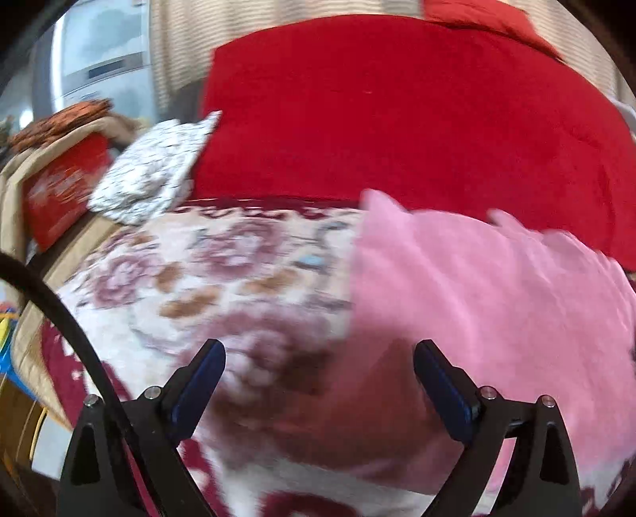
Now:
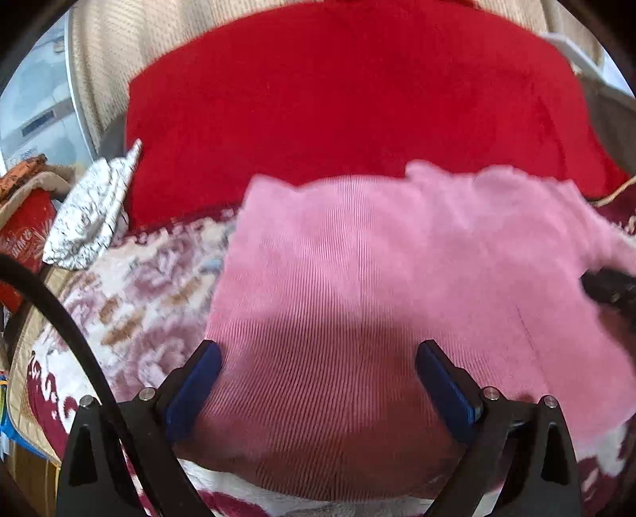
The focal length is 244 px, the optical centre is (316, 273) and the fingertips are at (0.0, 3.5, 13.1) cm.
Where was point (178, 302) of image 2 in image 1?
[268, 290]
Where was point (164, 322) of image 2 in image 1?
[250, 308]
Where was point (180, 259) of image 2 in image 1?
[264, 244]
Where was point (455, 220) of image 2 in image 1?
[536, 272]
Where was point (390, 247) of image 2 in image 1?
[490, 284]
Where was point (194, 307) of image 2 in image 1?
[292, 301]
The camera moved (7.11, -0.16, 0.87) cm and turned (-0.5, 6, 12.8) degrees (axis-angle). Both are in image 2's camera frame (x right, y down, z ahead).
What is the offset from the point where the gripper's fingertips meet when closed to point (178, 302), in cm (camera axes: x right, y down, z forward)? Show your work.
In image 1: (268, 290)
Lens distortion: too large to triangulate
Depth by eye ≈ 21.0 cm
Right of the camera ≈ -13.5 cm
Down from the camera ≈ 2.8 cm
From the fingertips = (right, down, depth) − fingertips = (-13.5, 2.8, 21.0) − (0.0, 3.5, 13.1) = (-13.5, -0.7, 7.9) cm
Would closing now pinch that exact spot? no
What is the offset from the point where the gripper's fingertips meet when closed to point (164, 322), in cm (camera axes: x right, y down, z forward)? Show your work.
In image 1: (250, 308)
Lens distortion: too large to triangulate
Depth by eye ≈ 19.3 cm
Right of the camera ≈ -14.2 cm
Down from the camera ≈ 4.6 cm
From the fingertips = (right, down, depth) − fingertips = (-14.2, 4.6, 19.3) − (0.0, 3.5, 13.1) = (-14.2, 1.1, 6.2) cm
Would closing now pinch that exact spot? no
